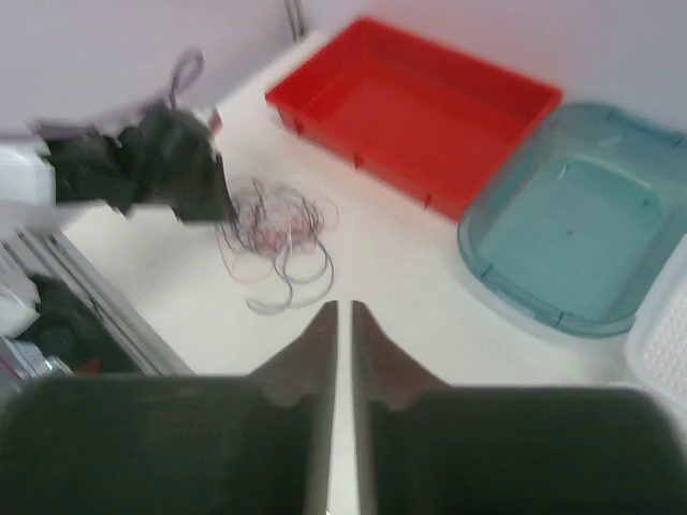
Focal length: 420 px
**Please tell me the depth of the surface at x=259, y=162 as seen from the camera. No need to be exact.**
approximately 78 cm

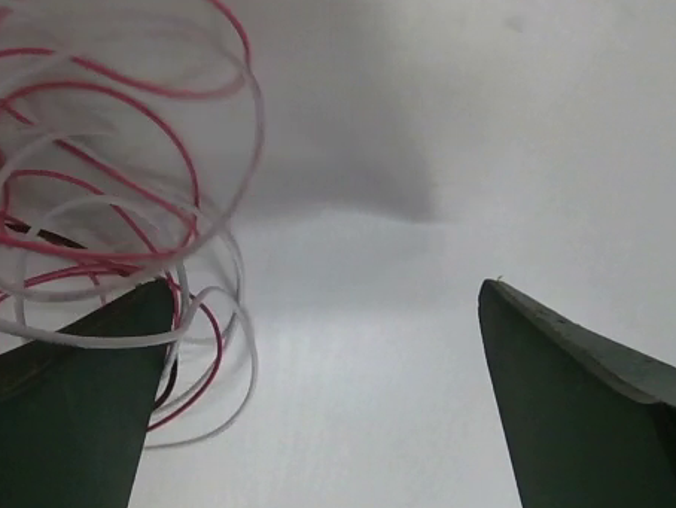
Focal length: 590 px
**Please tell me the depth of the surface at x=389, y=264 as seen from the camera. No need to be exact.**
approximately 17 cm

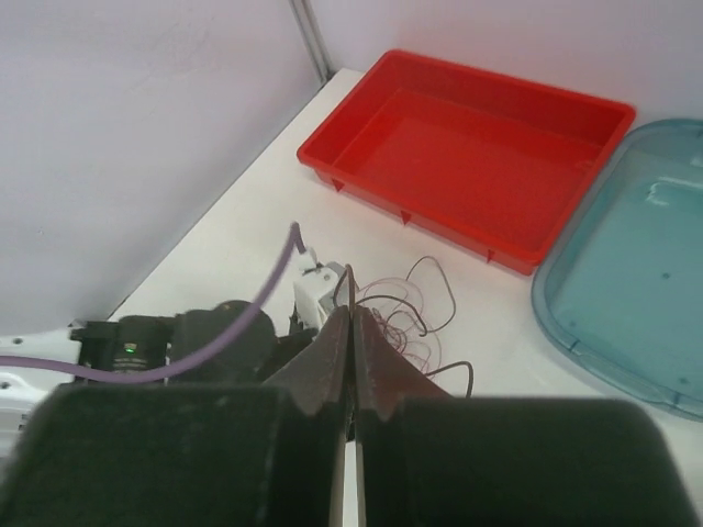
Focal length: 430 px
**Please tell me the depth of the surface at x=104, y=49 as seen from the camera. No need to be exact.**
approximately 63 cm

